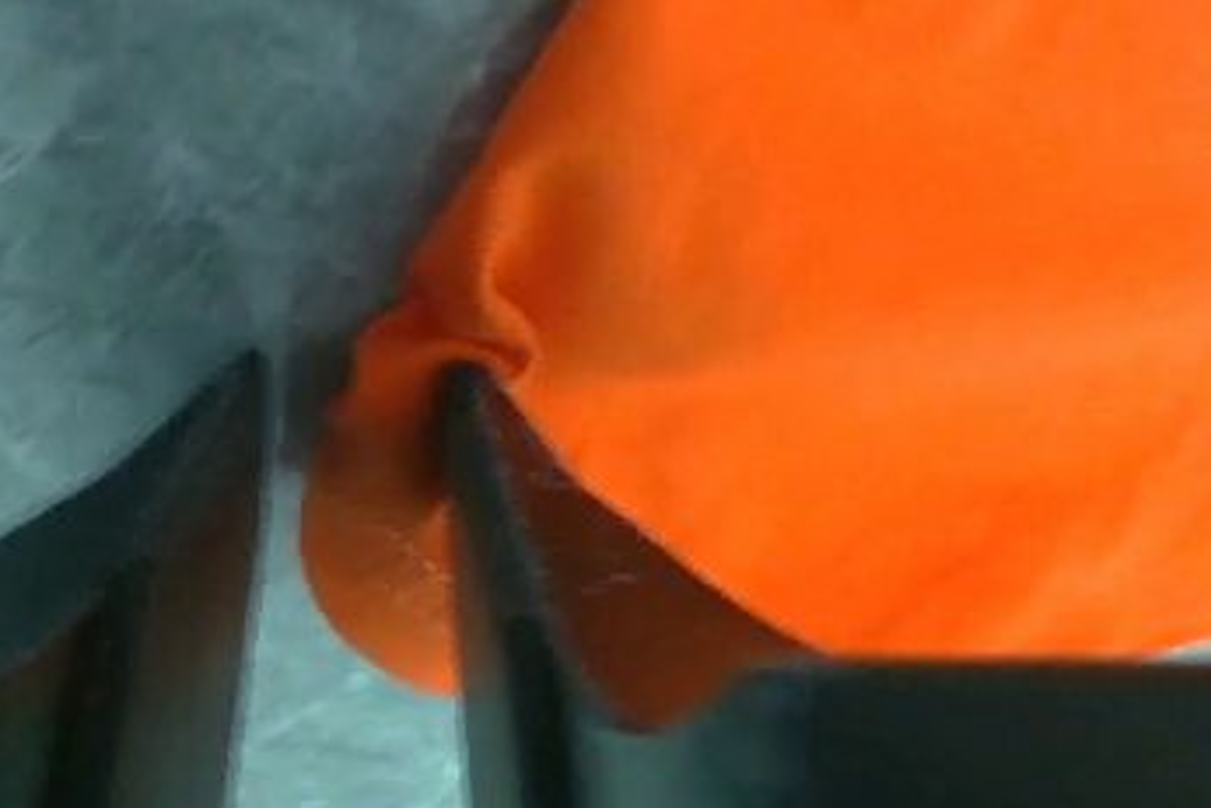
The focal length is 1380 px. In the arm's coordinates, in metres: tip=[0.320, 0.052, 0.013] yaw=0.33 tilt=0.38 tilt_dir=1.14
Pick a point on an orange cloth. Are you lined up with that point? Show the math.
Orange cloth: at (992, 229)
Going straight down, the gripper lands at: (353, 391)
Offset right in the image ≈ 0.070 m
Offset up in the image ≈ 0.014 m
Image right, in the arm's axes = (cos(yaw), sin(yaw)) = (cos(0.33), sin(0.33)) = (0.946, 0.324)
Image up, in the arm's axes = (-sin(yaw), cos(yaw)) = (-0.324, 0.946)
Move = offset right · image right + offset up · image up = 0.070 · (0.946, 0.324) + 0.014 · (-0.324, 0.946) = (0.062, 0.036) m
Goal = tip + move = (0.320, 0.052) + (0.062, 0.036) = (0.382, 0.088) m
Distance to move = √(0.062² + 0.036²) = 0.072 m
Lined up (within 0.02 m)? 0.072 ≥ 0.02, so no
